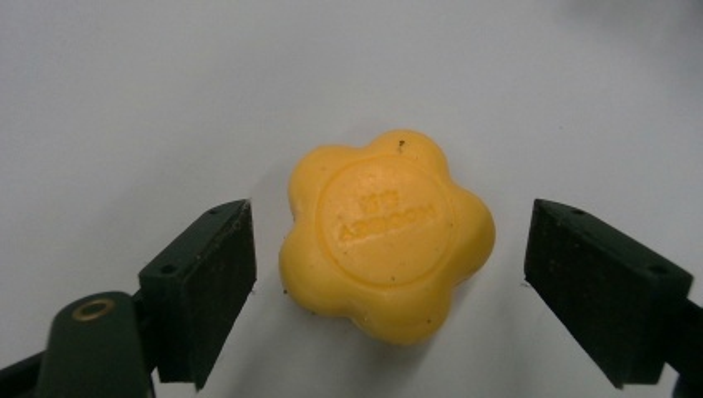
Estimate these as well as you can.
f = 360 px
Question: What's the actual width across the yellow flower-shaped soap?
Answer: 59 mm

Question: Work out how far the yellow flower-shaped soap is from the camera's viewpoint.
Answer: 96 mm

